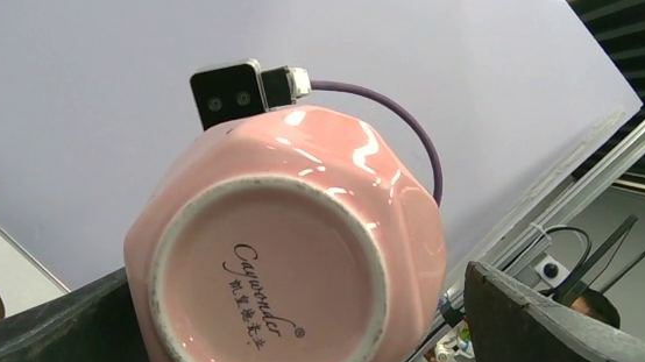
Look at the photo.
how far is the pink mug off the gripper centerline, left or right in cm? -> left 0.3 cm
